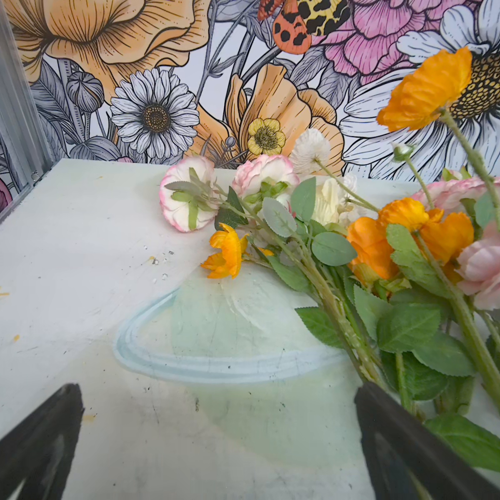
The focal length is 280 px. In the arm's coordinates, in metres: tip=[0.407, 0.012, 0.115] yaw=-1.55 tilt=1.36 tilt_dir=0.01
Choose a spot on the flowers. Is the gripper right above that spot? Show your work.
Flowers: at (393, 259)
Where the gripper would land: (207, 490)
Gap right in the picture ~ 0.148 m
Gap up in the picture ~ 0.128 m
Picture right, in the arm's axes = (cos(yaw), sin(yaw)) = (cos(-1.55), sin(-1.55)) = (0.021, -1.000)
Picture up, in the arm's axes = (-sin(yaw), cos(yaw)) = (1.000, 0.021)
Move = gap right * picture right + gap up * picture up = 0.148 * (0.021, -1.000) + 0.128 * (1.000, 0.021) = (0.131, -0.145) m
Target = tip + move = (0.407, 0.012) + (0.131, -0.145) = (0.538, -0.133) m
Distance to move = sqrt(0.131**2 + (-0.145)**2) = 0.195 m
Lined up (within 0.02 m)? 0.195 >= 0.02, so no
